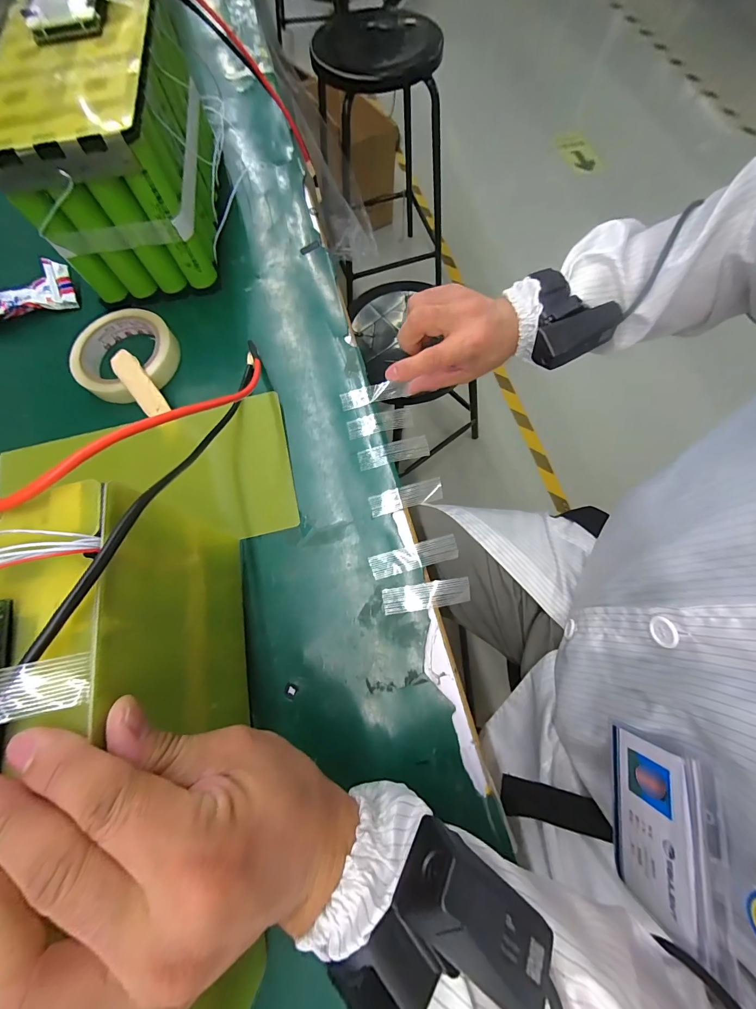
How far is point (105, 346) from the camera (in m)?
0.353
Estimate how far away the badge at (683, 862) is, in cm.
21.4
